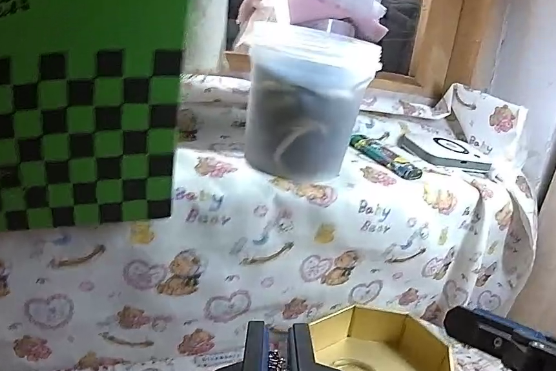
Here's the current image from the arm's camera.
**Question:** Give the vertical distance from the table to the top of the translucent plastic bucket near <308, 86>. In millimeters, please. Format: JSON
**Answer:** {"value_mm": 244}

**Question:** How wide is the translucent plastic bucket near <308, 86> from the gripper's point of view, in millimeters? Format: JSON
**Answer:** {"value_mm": 77}

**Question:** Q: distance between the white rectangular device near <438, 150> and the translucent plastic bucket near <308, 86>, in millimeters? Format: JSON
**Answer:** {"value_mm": 189}

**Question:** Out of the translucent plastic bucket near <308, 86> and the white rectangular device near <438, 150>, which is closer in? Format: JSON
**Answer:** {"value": "translucent plastic bucket"}

